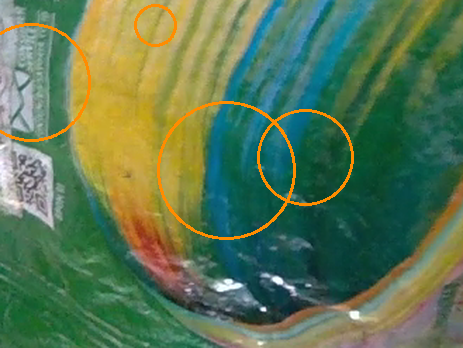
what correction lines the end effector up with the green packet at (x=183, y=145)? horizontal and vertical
left: 0.4 centimeters, up: 4.3 centimeters
